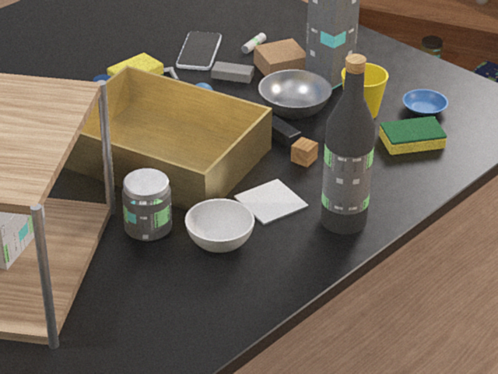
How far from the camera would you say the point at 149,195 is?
169.8cm

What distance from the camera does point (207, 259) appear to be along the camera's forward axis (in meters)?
1.717

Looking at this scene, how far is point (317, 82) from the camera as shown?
2091mm

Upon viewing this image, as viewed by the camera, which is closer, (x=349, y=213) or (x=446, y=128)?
(x=349, y=213)

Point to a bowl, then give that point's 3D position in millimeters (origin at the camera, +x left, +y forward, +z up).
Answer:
(219, 224), at (47, 1775, -61)

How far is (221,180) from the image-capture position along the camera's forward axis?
5.966 ft

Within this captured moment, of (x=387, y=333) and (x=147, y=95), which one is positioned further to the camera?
(x=387, y=333)

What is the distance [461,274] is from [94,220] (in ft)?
4.392

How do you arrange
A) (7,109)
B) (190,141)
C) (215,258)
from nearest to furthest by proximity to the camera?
1. (7,109)
2. (215,258)
3. (190,141)

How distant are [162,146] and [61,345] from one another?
1.693 feet

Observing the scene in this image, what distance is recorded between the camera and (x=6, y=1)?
4.051 meters

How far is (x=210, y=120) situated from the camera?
6.559 ft

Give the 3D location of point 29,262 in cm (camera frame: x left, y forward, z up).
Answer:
(33.7, 168.5, -11.5)

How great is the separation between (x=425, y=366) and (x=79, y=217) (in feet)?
3.634

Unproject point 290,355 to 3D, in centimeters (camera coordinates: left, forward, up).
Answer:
(-9.8, 258.8, -39.7)

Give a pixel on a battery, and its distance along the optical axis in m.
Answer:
(254, 43), 2.252 m

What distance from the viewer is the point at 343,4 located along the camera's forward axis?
204.2cm

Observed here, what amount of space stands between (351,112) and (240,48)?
0.657 metres

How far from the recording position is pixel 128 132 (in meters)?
2.001
